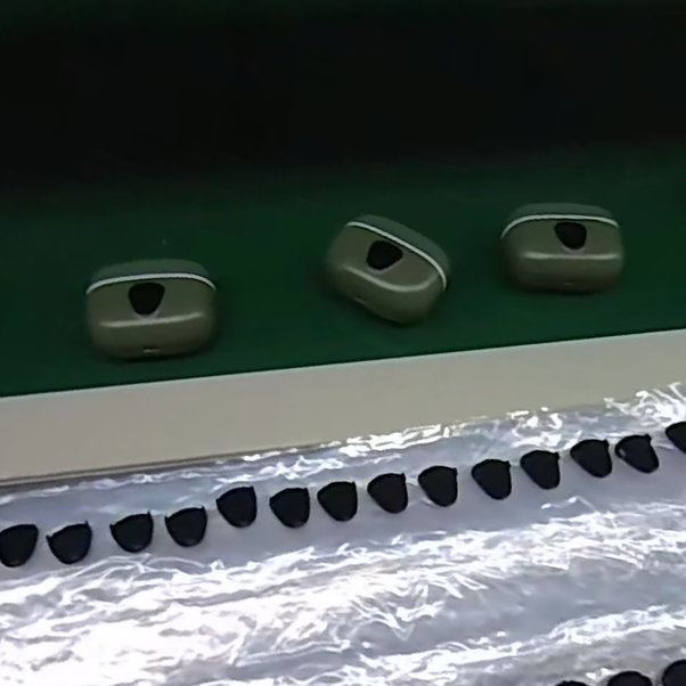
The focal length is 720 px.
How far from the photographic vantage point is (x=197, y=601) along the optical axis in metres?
0.270

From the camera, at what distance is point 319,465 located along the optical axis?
30.1 cm

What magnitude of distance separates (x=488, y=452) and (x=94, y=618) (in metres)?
0.167

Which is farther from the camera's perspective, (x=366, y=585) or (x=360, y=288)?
(x=360, y=288)

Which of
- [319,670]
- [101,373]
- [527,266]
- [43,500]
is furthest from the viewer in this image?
[527,266]

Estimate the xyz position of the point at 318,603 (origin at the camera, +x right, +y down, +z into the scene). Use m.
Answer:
(-0.009, 0.098, 0.271)

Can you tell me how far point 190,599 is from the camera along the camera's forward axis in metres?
0.270

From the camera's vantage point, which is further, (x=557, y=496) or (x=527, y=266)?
(x=527, y=266)

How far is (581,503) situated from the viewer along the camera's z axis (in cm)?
29.4

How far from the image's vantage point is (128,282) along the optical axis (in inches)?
13.03

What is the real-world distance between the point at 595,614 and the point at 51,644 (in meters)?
0.201

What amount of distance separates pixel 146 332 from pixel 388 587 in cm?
15.4

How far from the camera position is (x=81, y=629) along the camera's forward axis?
0.264 metres

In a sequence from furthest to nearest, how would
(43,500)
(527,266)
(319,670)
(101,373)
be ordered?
(527,266) > (101,373) > (43,500) > (319,670)

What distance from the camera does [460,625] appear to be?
26.9cm

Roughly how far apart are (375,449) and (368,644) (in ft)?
0.255

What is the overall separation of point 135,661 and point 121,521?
0.053 meters

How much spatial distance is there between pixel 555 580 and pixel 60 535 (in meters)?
0.192

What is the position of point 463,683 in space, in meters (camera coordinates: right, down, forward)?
(0.043, 0.122, 0.259)

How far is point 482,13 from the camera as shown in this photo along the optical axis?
753 mm

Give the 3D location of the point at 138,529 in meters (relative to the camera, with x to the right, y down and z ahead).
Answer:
(-0.080, 0.073, 0.283)

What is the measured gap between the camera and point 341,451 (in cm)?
30.5
